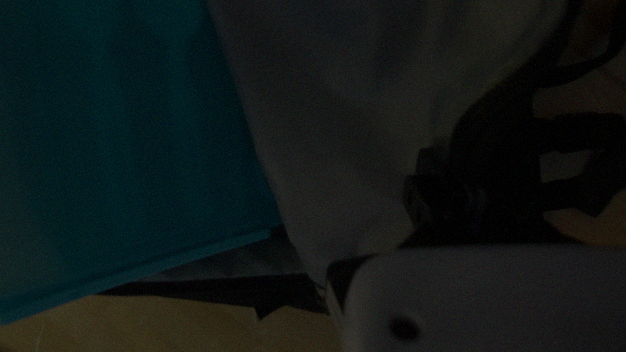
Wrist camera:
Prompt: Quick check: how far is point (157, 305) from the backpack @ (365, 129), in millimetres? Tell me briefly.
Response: Somewhere around 267 mm.

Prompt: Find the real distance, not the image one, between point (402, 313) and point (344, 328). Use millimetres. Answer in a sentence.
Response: That's roughly 21 mm.

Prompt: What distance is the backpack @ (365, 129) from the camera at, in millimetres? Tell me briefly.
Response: Close to 189 mm.

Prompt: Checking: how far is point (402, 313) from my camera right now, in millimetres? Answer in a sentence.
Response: I'd say 69 mm.

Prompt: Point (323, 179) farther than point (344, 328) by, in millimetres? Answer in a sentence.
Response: Point (323, 179) is 109 mm farther back.

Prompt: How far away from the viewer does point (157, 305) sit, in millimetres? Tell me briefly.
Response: Approximately 326 mm.

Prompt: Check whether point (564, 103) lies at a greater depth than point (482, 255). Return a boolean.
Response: true

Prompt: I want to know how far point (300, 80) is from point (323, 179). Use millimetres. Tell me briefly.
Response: Somewhere around 59 mm.

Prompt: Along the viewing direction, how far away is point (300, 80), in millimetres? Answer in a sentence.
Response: It's about 199 mm away.

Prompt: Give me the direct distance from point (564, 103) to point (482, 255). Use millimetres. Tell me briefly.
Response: About 322 mm apart.

